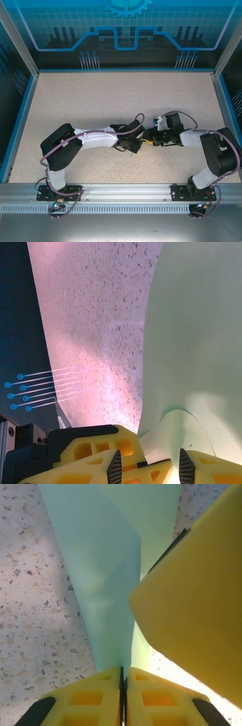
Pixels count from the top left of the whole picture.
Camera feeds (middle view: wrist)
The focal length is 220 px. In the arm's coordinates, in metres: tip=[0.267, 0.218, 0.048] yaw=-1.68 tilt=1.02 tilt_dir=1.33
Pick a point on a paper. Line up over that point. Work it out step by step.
Paper: at (231, 343)
Spot straight below the gripper: (217, 431)
Gap right in the picture ≈ 0.001 m
Gap up in the picture ≈ 0.046 m
Picture right, in the arm's axes = (cos(yaw), sin(yaw)) = (cos(-1.68), sin(-1.68)) = (-0.109, -0.994)
Picture up, in the arm's axes = (-sin(yaw), cos(yaw)) = (0.994, -0.109)
Move = gap right * picture right + gap up * picture up = 0.001 * (-0.109, -0.994) + 0.046 * (0.994, -0.109) = (0.046, -0.006) m
New position = tip + move = (0.267, 0.218) + (0.046, -0.006) = (0.313, 0.212) m
Distance to move = sqrt(0.046^2 + (-0.006)^2) = 0.046 m
Lined up to begin with (within 0.02 m)? 0.046 >= 0.02, so no
